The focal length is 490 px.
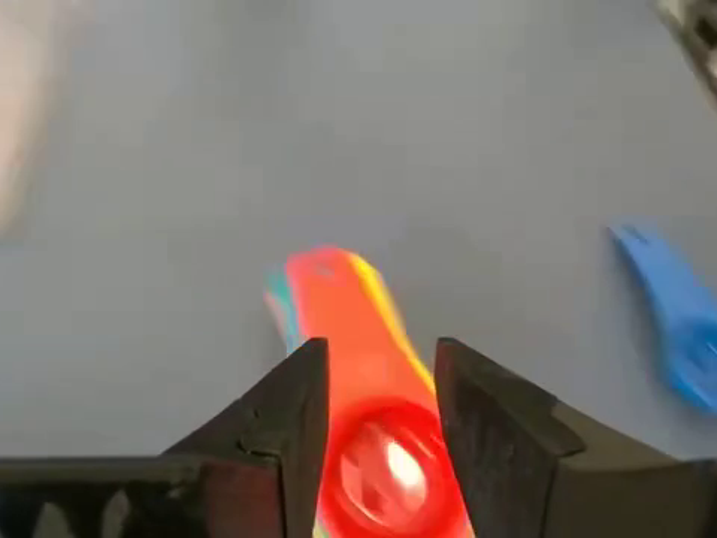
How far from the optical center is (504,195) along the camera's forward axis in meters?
0.321

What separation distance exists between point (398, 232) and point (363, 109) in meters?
0.094

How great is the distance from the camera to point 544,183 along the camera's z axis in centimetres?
33.1

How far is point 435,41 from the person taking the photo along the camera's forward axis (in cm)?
36.6

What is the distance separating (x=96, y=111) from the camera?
0.293 meters

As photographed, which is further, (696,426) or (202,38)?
(202,38)

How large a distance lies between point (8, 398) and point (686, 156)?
457 millimetres

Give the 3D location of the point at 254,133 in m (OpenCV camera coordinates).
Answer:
(-0.066, -0.086, 0.307)

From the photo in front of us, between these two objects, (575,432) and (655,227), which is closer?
(575,432)

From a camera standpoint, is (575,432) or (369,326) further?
(369,326)

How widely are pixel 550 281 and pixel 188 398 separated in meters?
0.220

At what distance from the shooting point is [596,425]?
0.068 meters

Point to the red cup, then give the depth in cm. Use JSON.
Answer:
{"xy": [371, 447], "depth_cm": 18.2}

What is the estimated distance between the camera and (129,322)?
248 mm

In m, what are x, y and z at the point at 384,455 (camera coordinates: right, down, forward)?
(0.010, 0.070, 0.181)

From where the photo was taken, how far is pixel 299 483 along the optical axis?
0.070 m

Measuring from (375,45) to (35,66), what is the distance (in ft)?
0.746

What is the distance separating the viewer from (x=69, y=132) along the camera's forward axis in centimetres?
28.4
